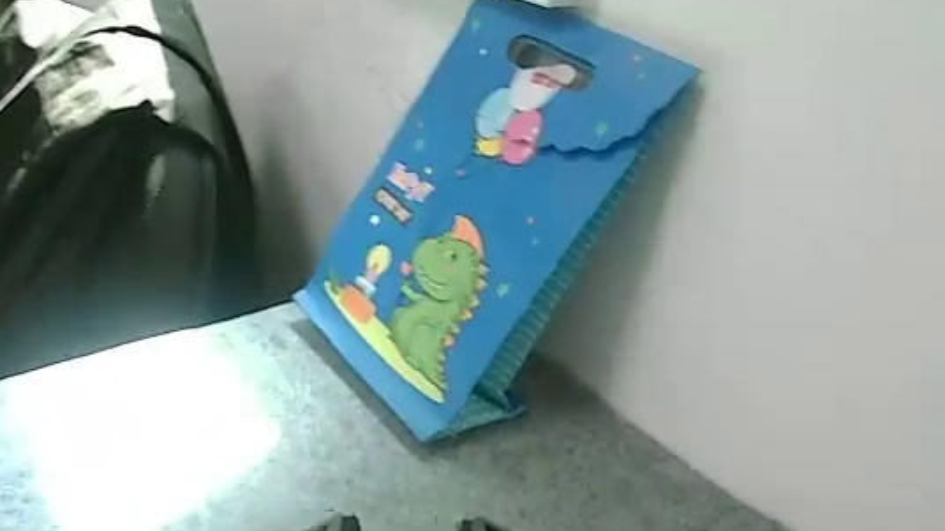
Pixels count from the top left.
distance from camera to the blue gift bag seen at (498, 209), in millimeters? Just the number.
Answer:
502
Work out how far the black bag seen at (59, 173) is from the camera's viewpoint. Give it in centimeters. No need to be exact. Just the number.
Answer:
69
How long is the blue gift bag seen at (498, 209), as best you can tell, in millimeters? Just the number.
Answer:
268
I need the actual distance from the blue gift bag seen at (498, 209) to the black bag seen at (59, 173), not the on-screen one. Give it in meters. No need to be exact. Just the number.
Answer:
0.41
